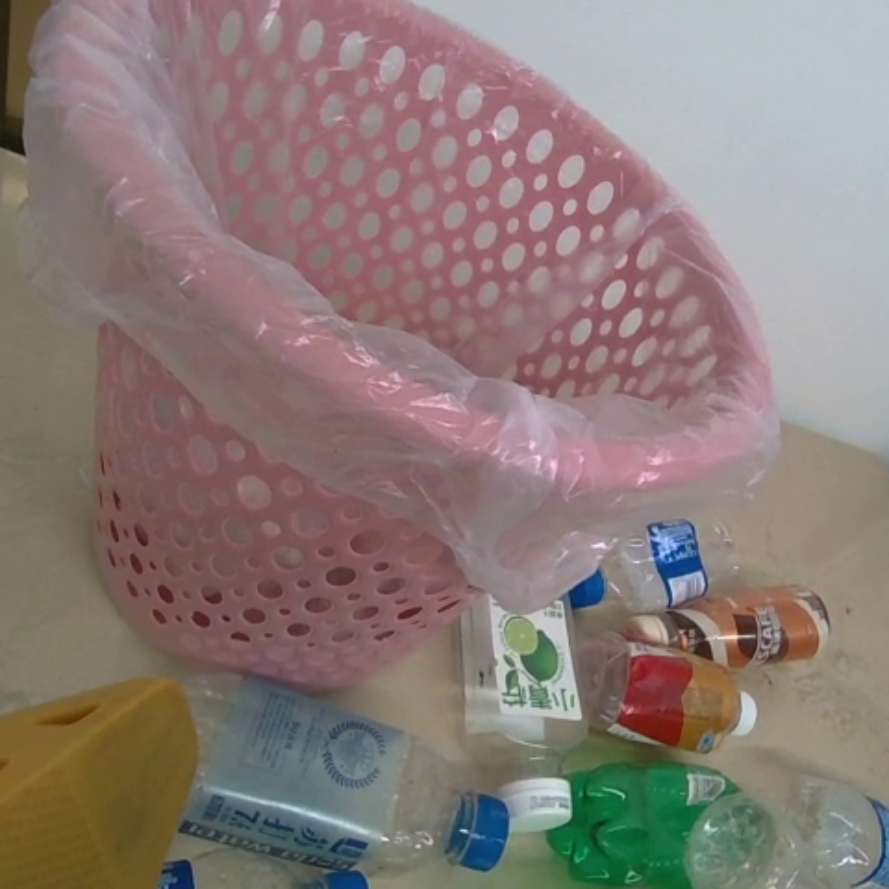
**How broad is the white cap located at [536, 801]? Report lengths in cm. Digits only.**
3.2

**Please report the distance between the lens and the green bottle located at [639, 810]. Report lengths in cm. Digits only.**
37.9

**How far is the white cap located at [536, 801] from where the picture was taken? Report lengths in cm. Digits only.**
36.1

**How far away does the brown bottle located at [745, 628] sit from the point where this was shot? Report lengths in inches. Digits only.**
20.1

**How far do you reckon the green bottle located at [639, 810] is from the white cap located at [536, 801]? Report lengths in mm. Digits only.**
59

